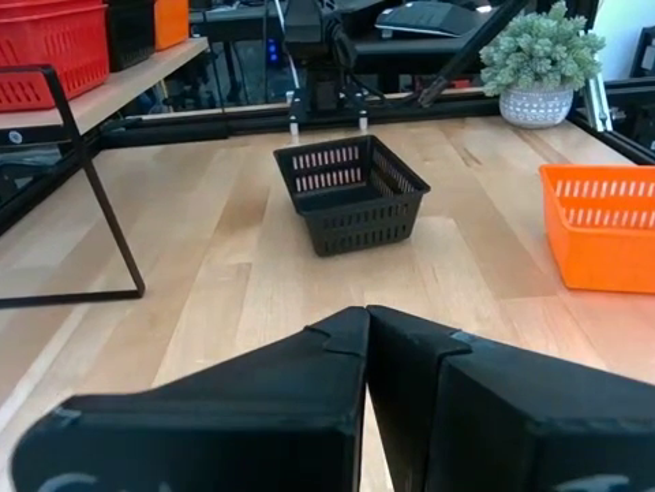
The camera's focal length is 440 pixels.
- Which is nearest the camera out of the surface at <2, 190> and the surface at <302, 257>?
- The surface at <302, 257> is the nearer one.
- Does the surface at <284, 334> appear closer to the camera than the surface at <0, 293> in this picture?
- Yes.
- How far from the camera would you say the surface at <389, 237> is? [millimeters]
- The camera is 391 mm from the surface at <389, 237>.
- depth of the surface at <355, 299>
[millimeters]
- About 339 mm.
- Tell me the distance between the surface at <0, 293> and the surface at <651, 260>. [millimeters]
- About 522 mm.
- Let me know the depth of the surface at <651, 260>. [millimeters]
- Maybe 306 mm.
